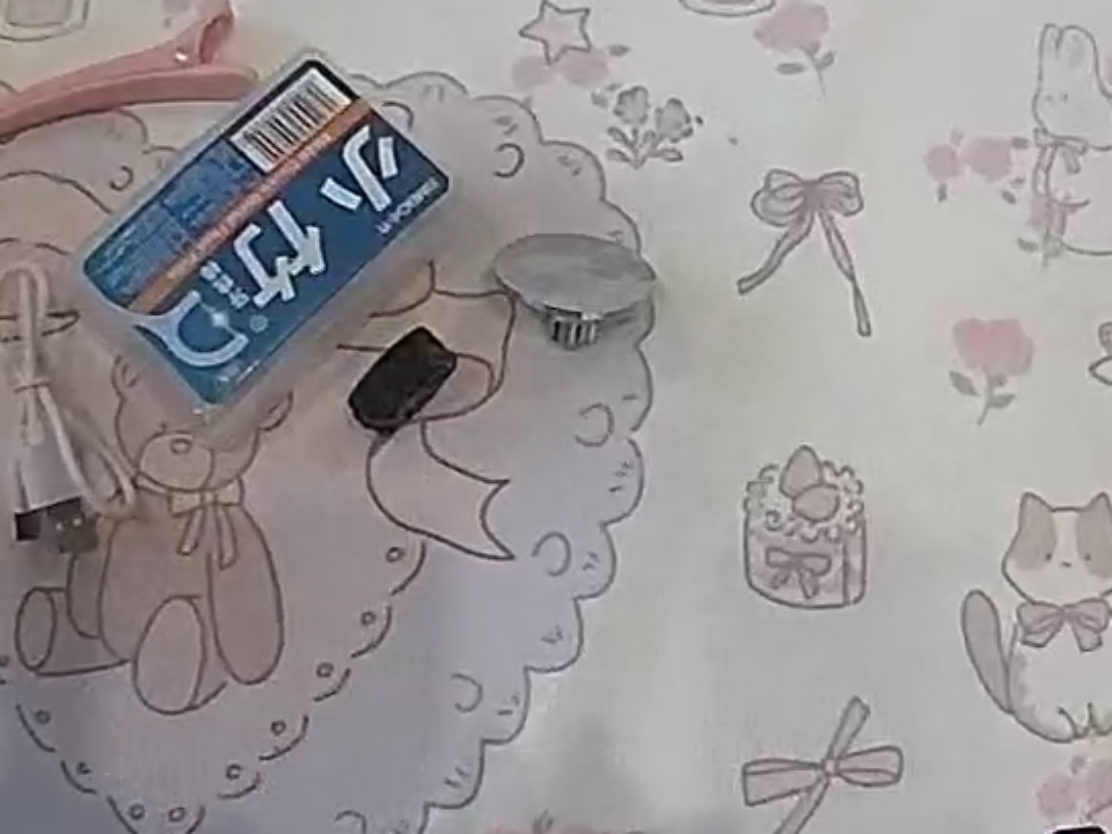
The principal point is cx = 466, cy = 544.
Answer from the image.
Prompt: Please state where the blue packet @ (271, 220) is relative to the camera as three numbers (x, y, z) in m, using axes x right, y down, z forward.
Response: (-0.044, -0.055, 0.271)

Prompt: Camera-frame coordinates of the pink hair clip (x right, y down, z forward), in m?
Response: (-0.072, -0.098, 0.296)

